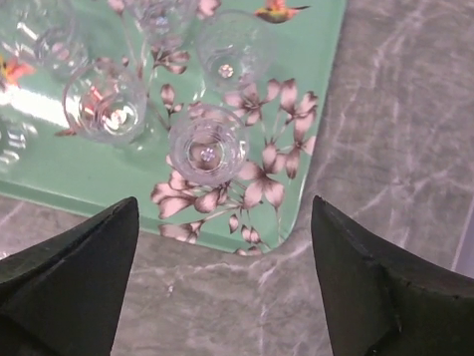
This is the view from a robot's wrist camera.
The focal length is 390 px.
* **the tray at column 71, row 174 horizontal side vs hand:** Left.
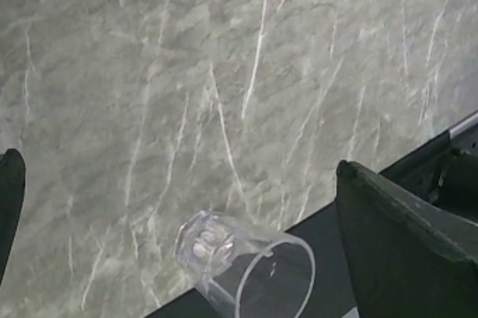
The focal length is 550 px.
* **the small tumbler at column 240, row 261 horizontal side vs hand:** Right.
